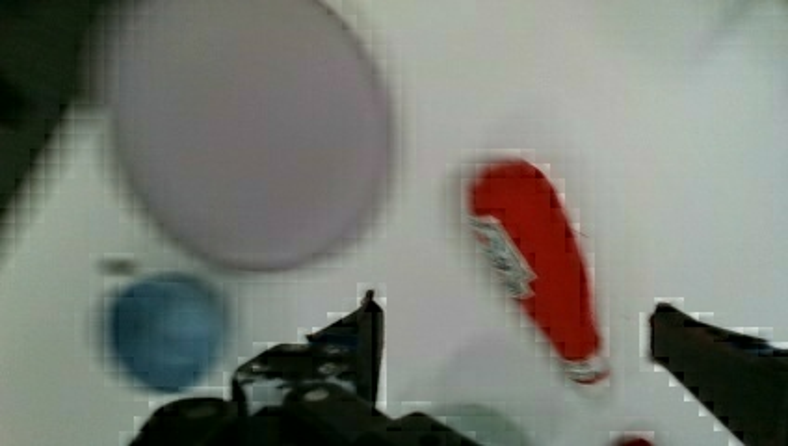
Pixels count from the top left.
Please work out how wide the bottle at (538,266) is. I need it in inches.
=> 2.4
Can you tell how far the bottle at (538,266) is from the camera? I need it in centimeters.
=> 43.7
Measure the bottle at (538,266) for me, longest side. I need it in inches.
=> 7.5
